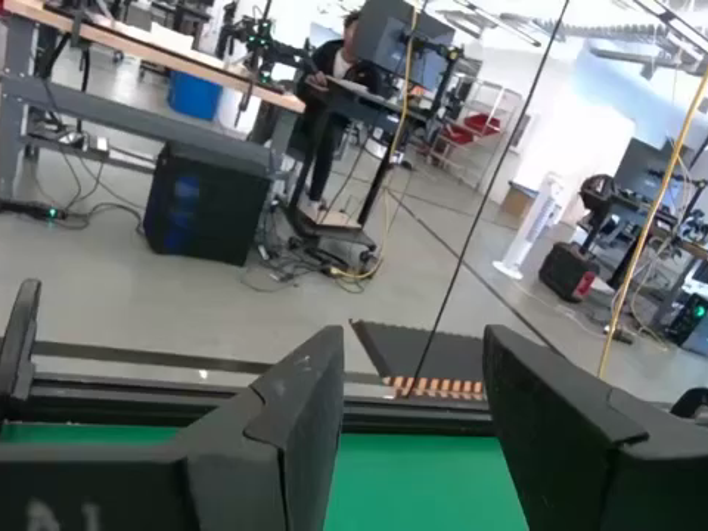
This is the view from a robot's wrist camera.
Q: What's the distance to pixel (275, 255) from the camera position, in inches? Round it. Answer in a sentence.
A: Seen from the camera, pixel (275, 255) lies at a depth of 99 in.
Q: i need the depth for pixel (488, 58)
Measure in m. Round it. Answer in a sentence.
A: Measured from the camera, pixel (488, 58) is 5.05 m away.
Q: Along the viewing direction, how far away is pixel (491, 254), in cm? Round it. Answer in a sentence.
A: Measured from the camera, pixel (491, 254) is 420 cm away.
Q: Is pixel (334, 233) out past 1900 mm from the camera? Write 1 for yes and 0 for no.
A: 1
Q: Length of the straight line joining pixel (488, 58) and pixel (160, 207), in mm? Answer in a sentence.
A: The direct distance between pixel (488, 58) and pixel (160, 207) works out to 4189 mm.
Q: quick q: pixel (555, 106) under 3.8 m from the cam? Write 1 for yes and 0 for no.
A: 0
